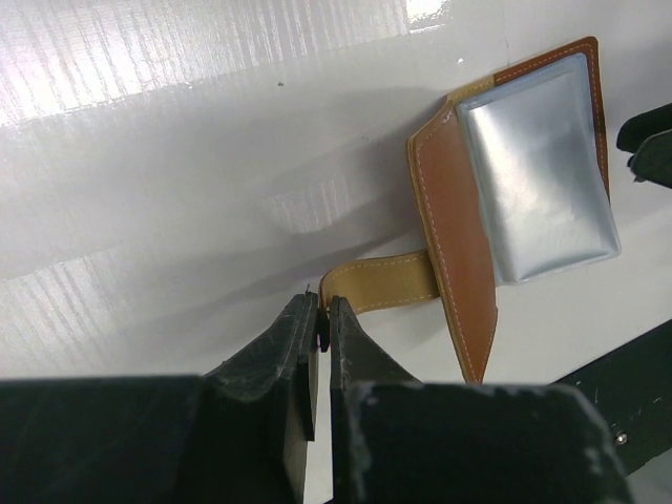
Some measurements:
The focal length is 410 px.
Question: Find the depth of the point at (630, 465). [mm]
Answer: 328 mm

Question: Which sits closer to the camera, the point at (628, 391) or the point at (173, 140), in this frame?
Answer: the point at (173, 140)

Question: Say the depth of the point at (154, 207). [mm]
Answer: 158 mm

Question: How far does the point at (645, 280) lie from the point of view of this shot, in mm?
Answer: 270 mm

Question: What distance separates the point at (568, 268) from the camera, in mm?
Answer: 204 mm

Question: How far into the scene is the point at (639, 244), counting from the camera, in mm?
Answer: 258 mm

